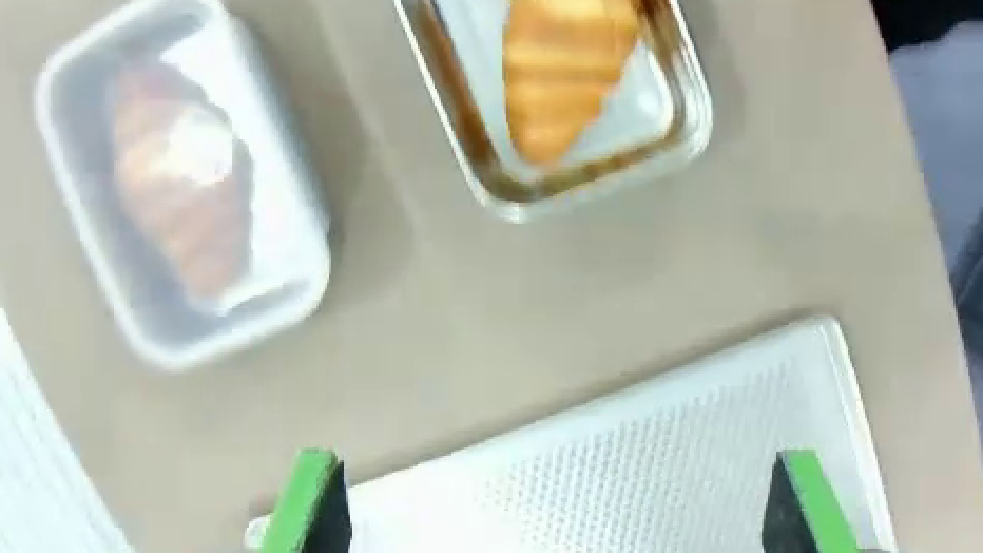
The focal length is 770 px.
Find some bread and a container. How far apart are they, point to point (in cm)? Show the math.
Bread: pixel (574, 24), depth ≈ 36.4 cm
Container: pixel (199, 214), depth ≈ 39.6 cm
Difference across the image ≈ 22.7 cm
Depth difference = 39.6 - 36.4 = 3.2 cm
Total distance = √(difference across the image² + depth difference²) = √(22.7² + 3.2²) = 22.9 cm
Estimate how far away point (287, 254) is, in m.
0.43
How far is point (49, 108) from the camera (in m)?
0.35
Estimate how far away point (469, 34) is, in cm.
40.9
